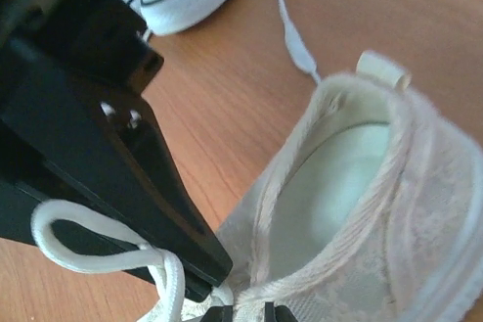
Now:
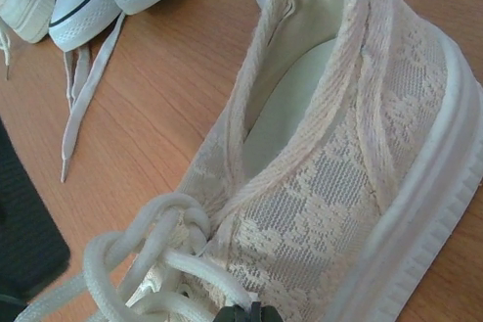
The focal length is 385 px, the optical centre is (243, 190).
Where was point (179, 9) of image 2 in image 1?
[205, 34]
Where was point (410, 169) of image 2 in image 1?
[428, 276]
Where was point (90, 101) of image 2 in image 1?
hidden
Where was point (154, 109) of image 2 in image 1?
[175, 135]
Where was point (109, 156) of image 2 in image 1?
hidden
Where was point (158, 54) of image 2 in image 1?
[182, 78]
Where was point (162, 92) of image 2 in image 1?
[184, 119]
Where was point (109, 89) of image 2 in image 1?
hidden
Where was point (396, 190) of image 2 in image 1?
[414, 295]
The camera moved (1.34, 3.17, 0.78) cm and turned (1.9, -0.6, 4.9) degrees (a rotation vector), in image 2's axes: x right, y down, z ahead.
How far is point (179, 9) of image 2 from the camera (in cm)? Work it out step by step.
In image 1: (205, 34)
Lens distortion: small
Without the rotation = (205, 34) rotated by (-1.9, 0.6, -4.9) degrees = (197, 52)
Disparity in y = 52 - 9 = 43 px
Pixels from centre = 52 - 190 = -138 px
Depth = (focal length * move down - pixels from centre * move ahead) / disparity = (385 * 3.17 - (-138) * 0.78) / 43 = (1220.45 - (-107.64)) / 43 = 1328.09 / 43 = 30.9 cm
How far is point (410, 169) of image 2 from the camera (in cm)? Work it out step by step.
In image 1: (428, 276)
Lens distortion: small
Without the rotation = (428, 276) rotated by (-1.9, 0.6, -4.9) degrees = (442, 273)
Disparity in y = 273 - 169 = 104 px
Pixels from centre = 273 - 190 = 83 px
Depth = (focal length * move down - pixels from centre * move ahead) / disparity = (385 * 3.17 - 83 * 0.78) / 104 = (1220.45 - 64.74) / 104 = 1155.71 / 104 = 11.1 cm
